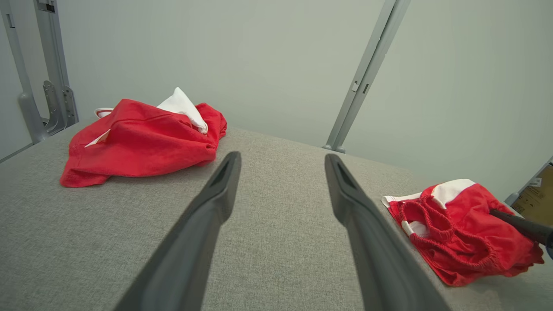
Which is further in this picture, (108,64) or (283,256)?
(108,64)

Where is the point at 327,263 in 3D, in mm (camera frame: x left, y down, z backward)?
(-58, 128, -232)

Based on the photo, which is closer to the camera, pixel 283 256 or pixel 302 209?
pixel 283 256

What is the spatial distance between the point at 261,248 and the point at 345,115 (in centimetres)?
60.8

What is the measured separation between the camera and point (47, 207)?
0.666 feet

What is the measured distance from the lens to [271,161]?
14.51 inches

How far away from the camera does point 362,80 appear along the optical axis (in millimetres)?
671

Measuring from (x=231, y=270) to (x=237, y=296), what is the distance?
0.02 m

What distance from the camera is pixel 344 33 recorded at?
60.1 centimetres

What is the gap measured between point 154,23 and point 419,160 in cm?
99.6

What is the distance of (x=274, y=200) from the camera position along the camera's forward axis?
289 mm

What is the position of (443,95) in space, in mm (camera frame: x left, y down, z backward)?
(-560, -179, -680)

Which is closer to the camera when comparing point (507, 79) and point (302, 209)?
point (302, 209)

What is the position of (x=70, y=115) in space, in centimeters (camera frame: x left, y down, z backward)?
(69.0, -11.2, -67.5)

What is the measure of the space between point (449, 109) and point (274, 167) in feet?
2.34

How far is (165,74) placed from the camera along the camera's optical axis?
0.62 meters

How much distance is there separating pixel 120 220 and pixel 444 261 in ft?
1.27

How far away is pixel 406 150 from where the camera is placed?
78.6 centimetres

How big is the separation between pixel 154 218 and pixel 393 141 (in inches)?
31.34

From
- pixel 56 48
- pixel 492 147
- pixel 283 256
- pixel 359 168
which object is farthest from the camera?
pixel 492 147

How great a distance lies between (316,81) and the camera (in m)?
0.67

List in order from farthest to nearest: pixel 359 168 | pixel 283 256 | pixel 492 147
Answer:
pixel 492 147 → pixel 359 168 → pixel 283 256

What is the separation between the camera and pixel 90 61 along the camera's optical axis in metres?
0.59
